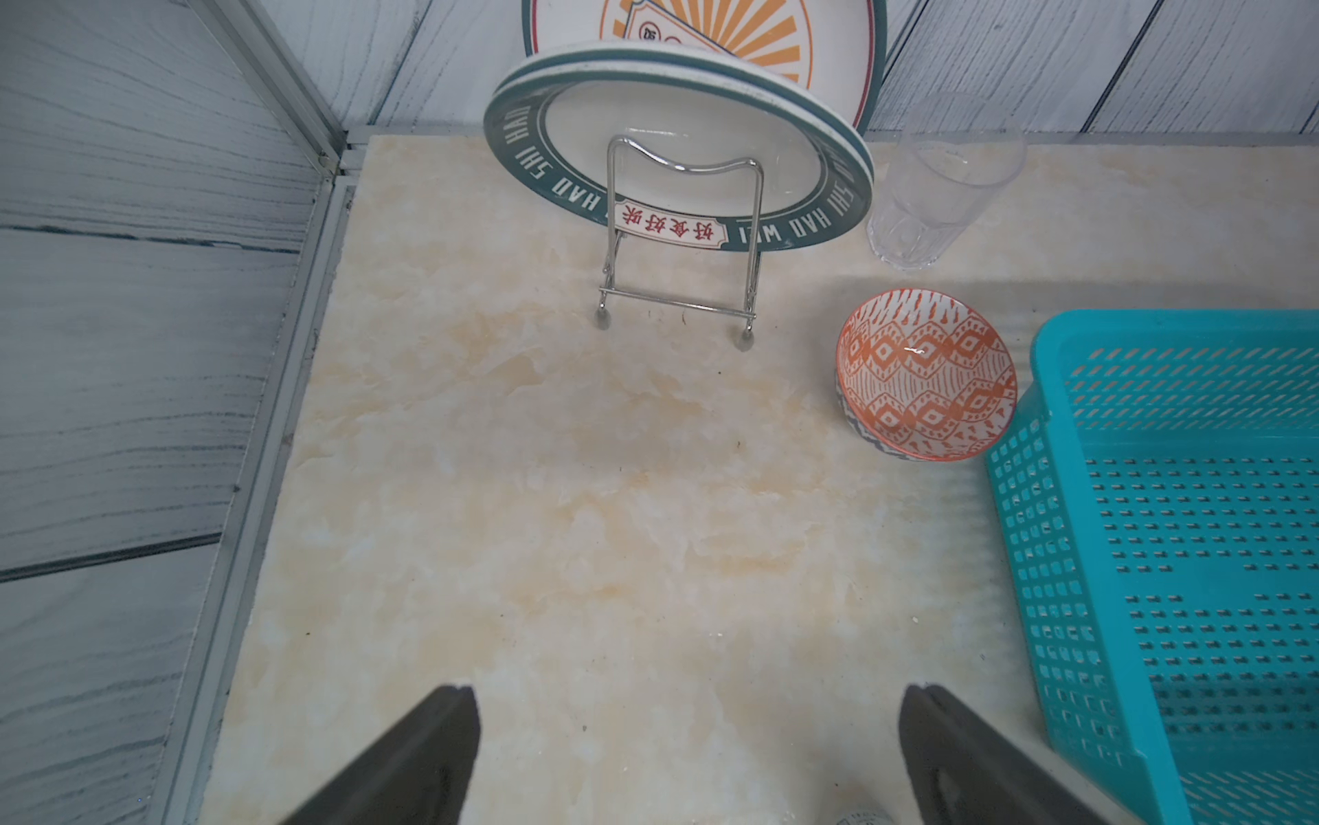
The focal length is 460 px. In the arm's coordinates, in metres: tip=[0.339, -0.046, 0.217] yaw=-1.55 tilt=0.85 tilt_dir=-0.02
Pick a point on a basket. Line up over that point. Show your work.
Basket: pixel (1070, 336)
Where the gripper would land: (660, 653)
Gap right in the picture ≈ 0.219 m
Gap up in the picture ≈ 0.150 m
Picture right, in the arm's axes = (cos(yaw), sin(yaw)) = (cos(-1.55), sin(-1.55)) = (0.021, -1.000)
Picture up, in the arm's axes = (-sin(yaw), cos(yaw)) = (1.000, 0.021)
Move = gap right × picture right + gap up × picture up = 0.219 × (0.021, -1.000) + 0.150 × (1.000, 0.021) = (0.155, -0.216) m
Target = tip + move = (0.339, -0.046) + (0.155, -0.216) = (0.494, -0.262) m
Length of the move = √(0.155² + (-0.216)²) = 0.266 m
Lined up before moving (within 0.02 m)? 0.266 ≥ 0.02, so no
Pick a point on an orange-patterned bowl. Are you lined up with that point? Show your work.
Orange-patterned bowl: pixel (925, 371)
Where the gripper would land: (660, 653)
Gap right in the picture ≈ 0.192 m
Gap up in the picture ≈ 0.177 m
Picture right, in the arm's axes = (cos(yaw), sin(yaw)) = (cos(-1.55), sin(-1.55)) = (0.021, -1.000)
Picture up, in the arm's axes = (-sin(yaw), cos(yaw)) = (1.000, 0.021)
Move = gap right × picture right + gap up × picture up = 0.192 × (0.021, -1.000) + 0.177 × (1.000, 0.021) = (0.181, -0.188) m
Target = tip + move = (0.339, -0.046) + (0.181, -0.188) = (0.520, -0.234) m
Length of the move = √(0.181² + (-0.188)²) = 0.261 m
Lined up (within 0.02 m)? 0.261 ≥ 0.02, so no
